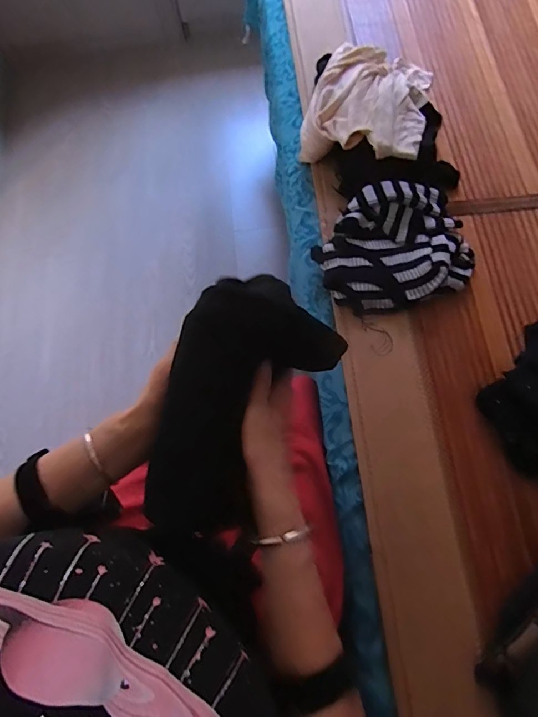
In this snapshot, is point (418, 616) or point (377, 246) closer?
point (418, 616)

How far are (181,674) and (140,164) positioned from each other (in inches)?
61.25

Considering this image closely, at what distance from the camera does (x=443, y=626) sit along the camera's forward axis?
52.9 centimetres

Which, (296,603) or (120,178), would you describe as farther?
(120,178)

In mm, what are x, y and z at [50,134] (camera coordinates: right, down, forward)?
(-756, -773, 1486)

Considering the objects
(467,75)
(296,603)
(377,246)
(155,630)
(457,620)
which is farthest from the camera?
(467,75)

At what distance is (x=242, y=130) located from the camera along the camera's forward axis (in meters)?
1.429

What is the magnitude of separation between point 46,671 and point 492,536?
54.4cm

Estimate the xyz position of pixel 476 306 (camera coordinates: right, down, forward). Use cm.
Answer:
(33.0, -8.2, 68.2)

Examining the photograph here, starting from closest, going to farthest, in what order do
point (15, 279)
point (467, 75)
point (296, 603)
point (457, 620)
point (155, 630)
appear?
point (155, 630) → point (296, 603) → point (457, 620) → point (467, 75) → point (15, 279)

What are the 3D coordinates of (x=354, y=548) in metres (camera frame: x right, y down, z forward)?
(0.115, 0.257, 0.580)

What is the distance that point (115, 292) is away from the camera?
4.772ft

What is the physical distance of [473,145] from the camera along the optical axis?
2.550ft

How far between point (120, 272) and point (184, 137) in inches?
20.09

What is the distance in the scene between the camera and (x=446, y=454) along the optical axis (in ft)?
1.989

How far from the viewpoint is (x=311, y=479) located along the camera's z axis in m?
0.604

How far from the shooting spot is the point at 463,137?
783mm

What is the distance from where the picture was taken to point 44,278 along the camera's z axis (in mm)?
1438

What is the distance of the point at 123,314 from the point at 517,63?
1.216 metres

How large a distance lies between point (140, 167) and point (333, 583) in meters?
1.433

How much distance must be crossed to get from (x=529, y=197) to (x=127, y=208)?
4.000 ft

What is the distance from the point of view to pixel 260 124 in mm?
1412

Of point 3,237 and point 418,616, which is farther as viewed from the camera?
point 3,237
